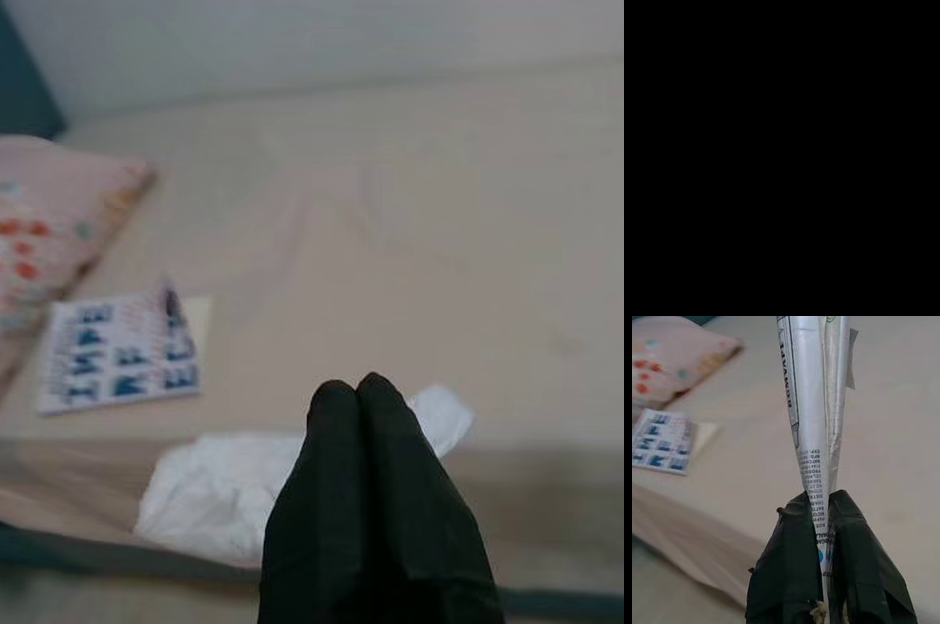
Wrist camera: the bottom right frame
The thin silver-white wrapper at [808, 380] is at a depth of 4 in.
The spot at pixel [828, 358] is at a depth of 4 in.
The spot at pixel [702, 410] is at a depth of 30 in.
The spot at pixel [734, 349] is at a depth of 37 in.
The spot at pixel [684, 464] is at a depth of 25 in.
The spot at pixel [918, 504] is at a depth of 18 in.
